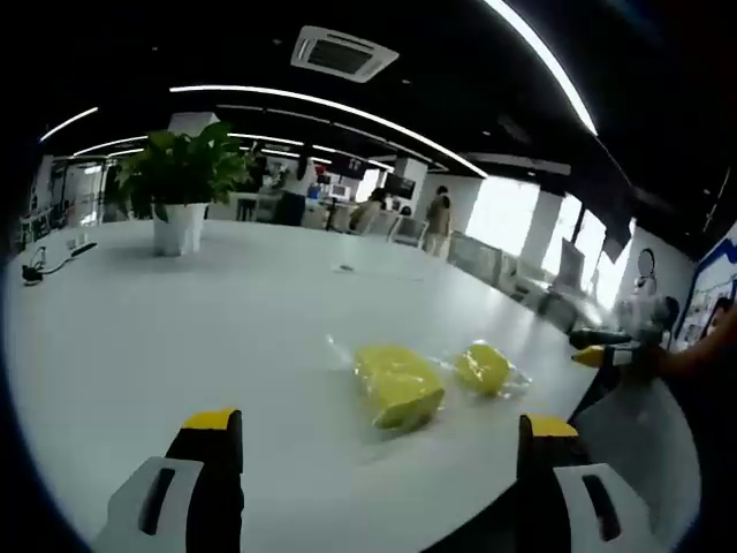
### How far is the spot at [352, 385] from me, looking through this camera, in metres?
The spot at [352, 385] sits about 0.260 m away.

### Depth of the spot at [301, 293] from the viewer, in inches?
Somewhere near 17.1 in.

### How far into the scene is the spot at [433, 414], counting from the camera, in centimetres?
Close to 24.2 cm.

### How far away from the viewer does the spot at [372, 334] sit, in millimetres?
It's roughly 374 mm from the lens.

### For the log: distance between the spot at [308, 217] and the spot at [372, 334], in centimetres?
It comes to 303.8 cm.

